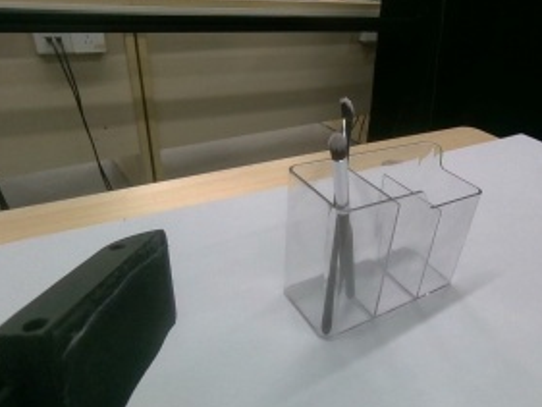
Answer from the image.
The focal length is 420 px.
Query: Am I right that the organizer at [398, 232] is wider than 31 cm? Yes or no?
Result: No.
Query: I want to know how far the organizer at [398, 232] is from the camera. (in centimeters) Round it.
Result: 26 cm.
Query: Depth estimate for the wall socket at [80, 43], please. (in centimeters) Round it.
Result: 115 cm.
